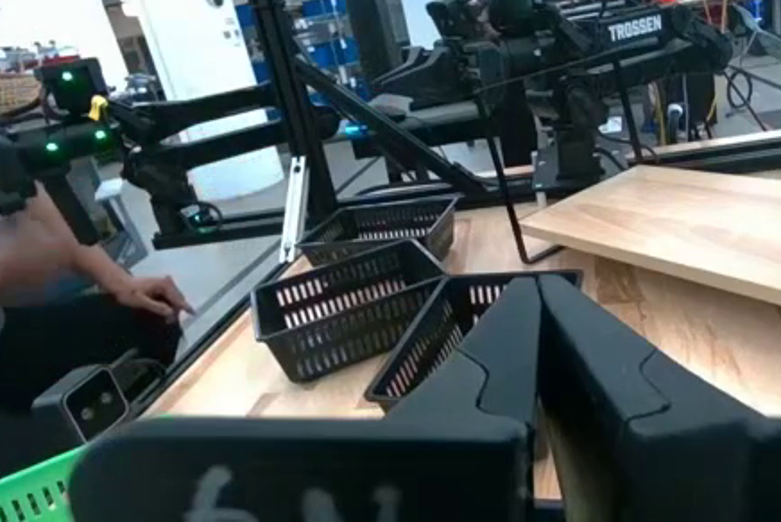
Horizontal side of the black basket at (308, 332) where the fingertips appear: right
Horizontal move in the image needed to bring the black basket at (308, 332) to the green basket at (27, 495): left.
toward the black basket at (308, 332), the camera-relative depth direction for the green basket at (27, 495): farther
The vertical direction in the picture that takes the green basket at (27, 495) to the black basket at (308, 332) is up.
